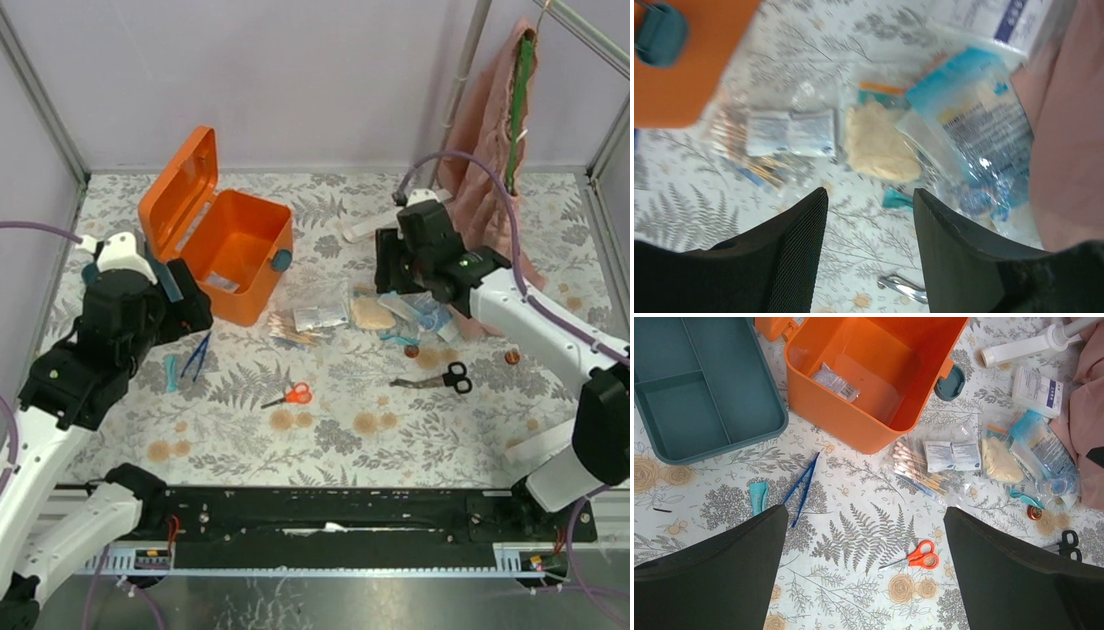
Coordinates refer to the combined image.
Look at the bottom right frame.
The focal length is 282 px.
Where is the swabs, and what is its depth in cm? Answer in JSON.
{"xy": [912, 470], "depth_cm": 42.0}
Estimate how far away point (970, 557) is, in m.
0.113
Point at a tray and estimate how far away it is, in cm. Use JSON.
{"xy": [677, 421], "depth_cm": 34.9}
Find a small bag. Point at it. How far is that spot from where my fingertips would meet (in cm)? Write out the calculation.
Where the fingertips would meet: at (867, 511), depth ≈ 14.9 cm
Small bag: at (836, 382), depth ≈ 40.6 cm
Ahead = object depth − fingertip depth = 40.6 − 14.9 = 25.7 cm
Right of the fingertips ≈ -4.9 cm
Down from the fingertips ≈ -15.5 cm
Total distance = √(ahead² + right² + down²) = √(25.7² + (-4.9)² + (-15.5)²) = 30.4 cm
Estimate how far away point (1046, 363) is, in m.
0.556
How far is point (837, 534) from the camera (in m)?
0.385
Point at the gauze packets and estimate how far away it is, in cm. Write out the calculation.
Position in the image: (951, 455)
Opposite edges: (951, 441), (953, 469)
Span in the image = √((953 − 951)² + (469 − 441)²) = 28 px
Actual span ≈ 4.5 cm
Distance from the camera = focal length × actual span / span in the image = 282 × 4.5 / 28 = 45.3 cm
